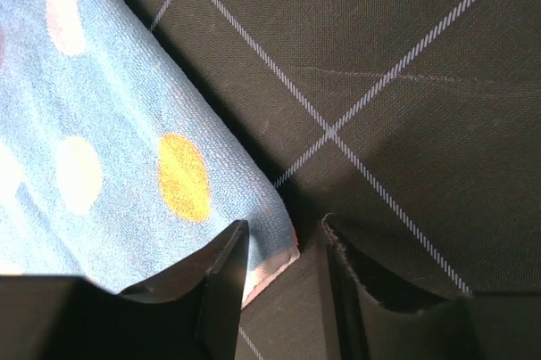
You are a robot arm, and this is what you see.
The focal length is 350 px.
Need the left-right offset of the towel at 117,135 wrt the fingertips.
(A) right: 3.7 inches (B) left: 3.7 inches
(B)
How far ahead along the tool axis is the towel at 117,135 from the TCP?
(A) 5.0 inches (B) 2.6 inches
(B)
